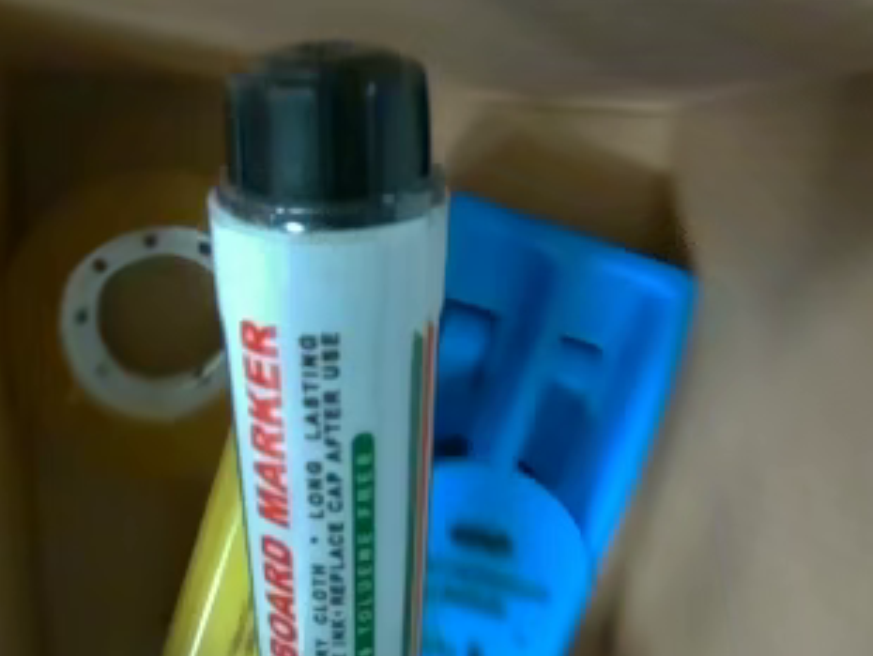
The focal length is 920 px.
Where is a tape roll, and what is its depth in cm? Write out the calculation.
Position in the image: (139, 412)
Endpoints: (101, 185), (127, 465)
Size in the image = √((127 - 101)² + (465 - 185)²) = 281 px
Actual size ≈ 5.1 cm
Distance from the camera = focal length · actual size / size in the image = 920 · 5.1 / 281 = 16.7 cm
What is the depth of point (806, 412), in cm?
14.5
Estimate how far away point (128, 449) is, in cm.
17.4
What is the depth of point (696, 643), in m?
0.179
